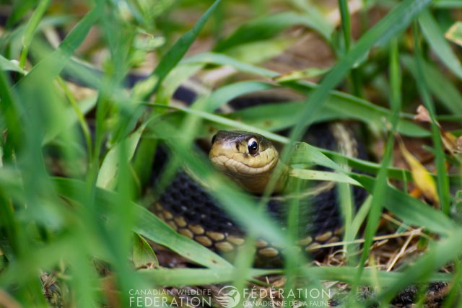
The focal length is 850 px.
(1) Give the depth of the blade of grass in foreground seen at 383,166 relative to the camera. (Unit: mm)
Solution: around 171 mm
(2) Give the depth of the green grass blade seen at 148,224 relative to the camera. (Unit: mm)
Solution: around 188 mm
(3) Give the depth of the dry leaf seen at 420,175 relative to the camera. (Unit: mm)
Solution: around 211 mm
(4) Give the depth of the blurred grass blade seen at 435,129 relative to the camera. (Unit: mm)
Solution: around 199 mm
(5) Give the depth of point 184,97 relative to the camera. (Unit: mm)
Solution: around 266 mm
(6) Give the depth of point 445,249 relative to the camera. (Unit: mm)
Solution: around 157 mm
